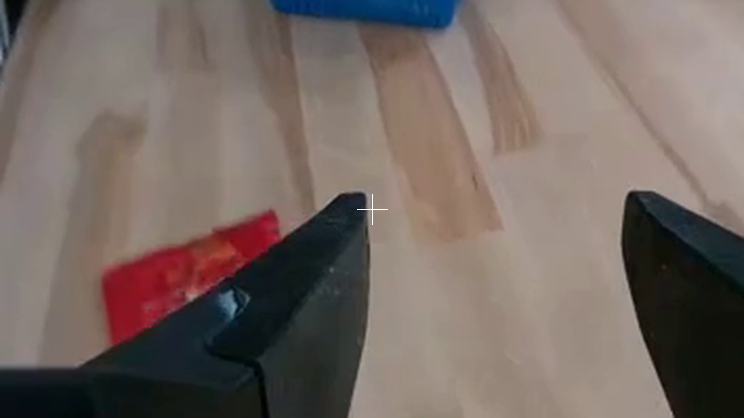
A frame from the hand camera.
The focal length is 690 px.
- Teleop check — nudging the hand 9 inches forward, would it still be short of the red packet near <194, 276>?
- No
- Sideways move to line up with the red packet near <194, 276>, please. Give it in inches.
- 5.0 inches left
